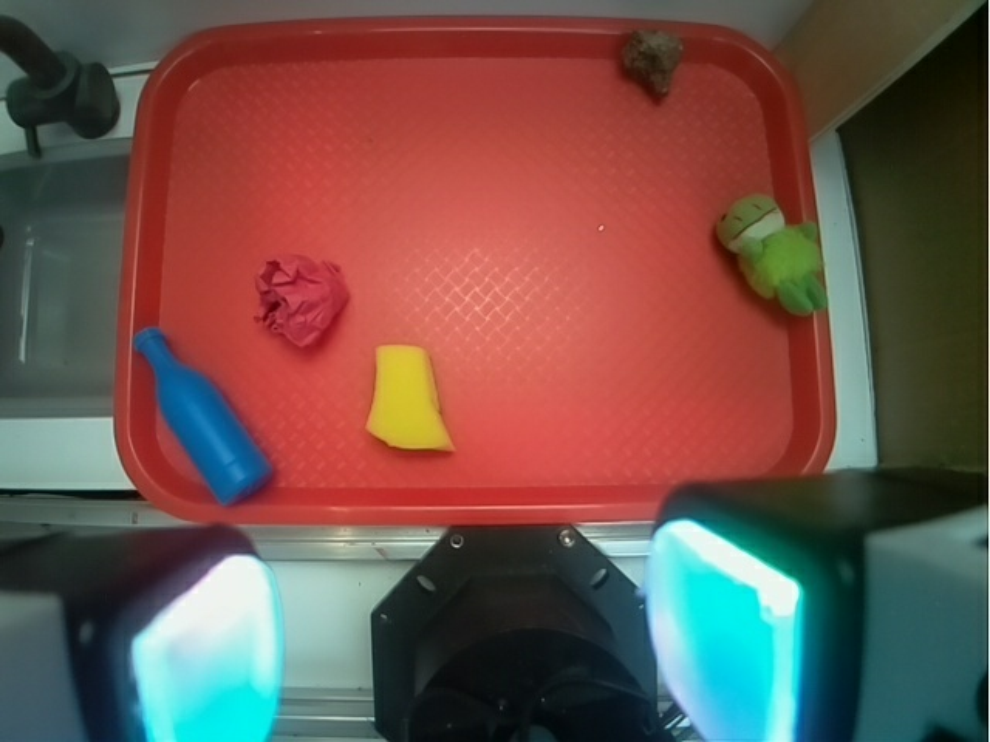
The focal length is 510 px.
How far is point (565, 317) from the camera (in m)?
0.29
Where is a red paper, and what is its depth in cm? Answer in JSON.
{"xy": [300, 299], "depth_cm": 24.9}
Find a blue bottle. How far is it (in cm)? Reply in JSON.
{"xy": [203, 418], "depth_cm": 26.5}
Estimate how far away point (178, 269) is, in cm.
29.4
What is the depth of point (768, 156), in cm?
30.6
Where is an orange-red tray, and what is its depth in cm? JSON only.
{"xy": [511, 186], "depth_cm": 30.2}
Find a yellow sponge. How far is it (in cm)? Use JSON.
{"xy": [409, 401], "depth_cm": 26.5}
